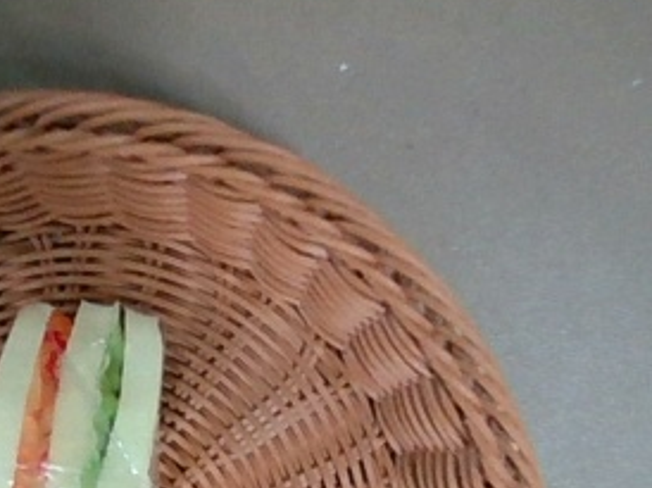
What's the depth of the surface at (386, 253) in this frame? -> approx. 25.7 centimeters
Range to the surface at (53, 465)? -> approx. 23.9 centimeters
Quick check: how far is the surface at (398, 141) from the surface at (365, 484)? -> approx. 11.2 centimeters
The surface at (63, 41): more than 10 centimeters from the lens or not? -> yes
